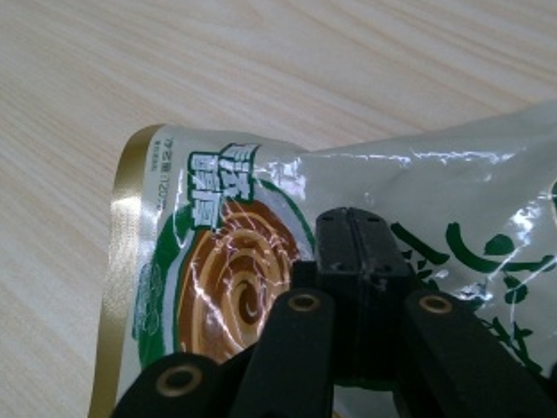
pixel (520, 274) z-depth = 0.087 m
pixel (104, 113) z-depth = 0.157 m
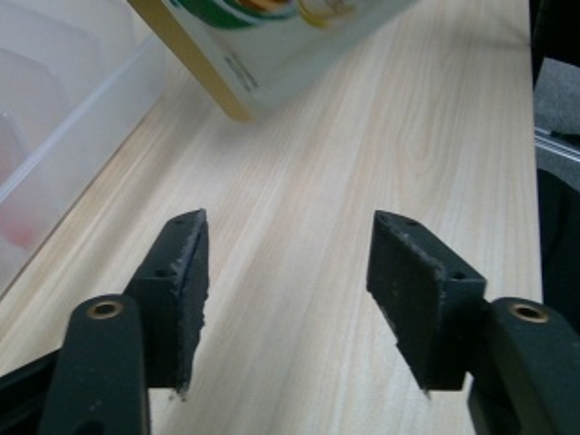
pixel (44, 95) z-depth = 0.156 m
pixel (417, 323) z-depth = 0.083 m
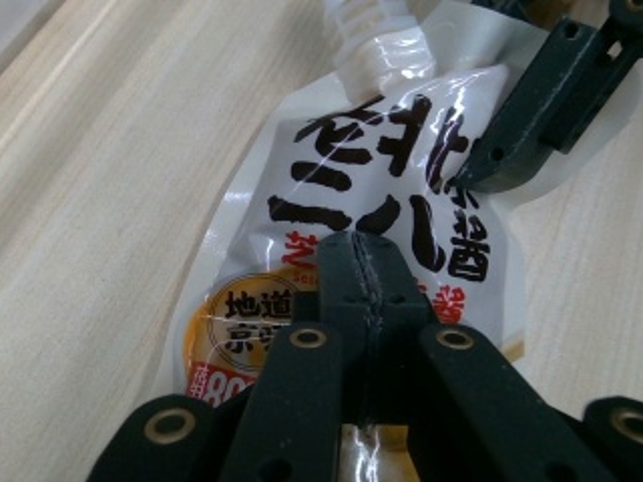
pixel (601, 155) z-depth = 0.147 m
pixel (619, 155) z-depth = 0.148 m
